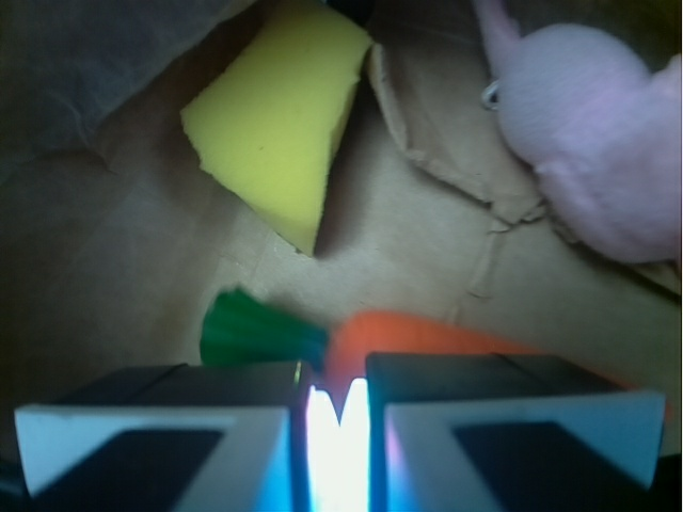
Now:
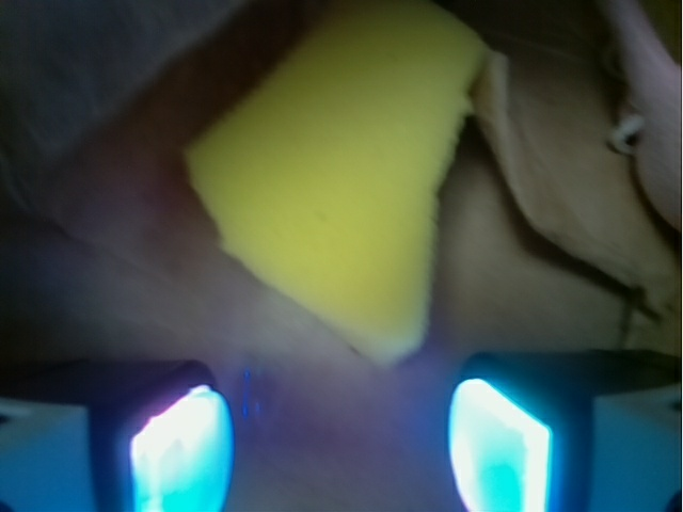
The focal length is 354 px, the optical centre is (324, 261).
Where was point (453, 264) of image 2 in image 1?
[368, 190]
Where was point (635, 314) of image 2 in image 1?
[494, 222]
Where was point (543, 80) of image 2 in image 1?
[439, 58]
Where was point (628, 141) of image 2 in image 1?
[491, 100]
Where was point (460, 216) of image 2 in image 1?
[375, 157]
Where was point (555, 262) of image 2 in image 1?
[439, 189]
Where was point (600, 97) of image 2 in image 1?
[481, 69]
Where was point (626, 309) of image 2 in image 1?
[489, 221]
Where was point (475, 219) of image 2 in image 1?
[385, 159]
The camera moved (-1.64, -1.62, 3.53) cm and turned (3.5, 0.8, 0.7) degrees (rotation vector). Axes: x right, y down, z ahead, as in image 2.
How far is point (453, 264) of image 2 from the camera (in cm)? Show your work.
In image 1: (368, 190)
Lens distortion: small
Without the rotation = (368, 190) rotated by (-3.5, -0.8, -0.7) degrees = (362, 212)
Shift in x = 362 − 453 = -91 px
Pixels from centre = 362 − 324 = 38 px
Depth = (focal length × move right − pixels from centre × move ahead) ÷ shift = (354 × (-1.64) − 38 × 3.53) ÷ (-91) = (-580.56 − 134.14) ÷ (-91) = -714.7 ÷ (-91) = 7.9 cm
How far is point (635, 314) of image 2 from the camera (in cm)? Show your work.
In image 1: (494, 222)
Lens distortion: too large to triangulate
Depth ≈ 6.8 cm
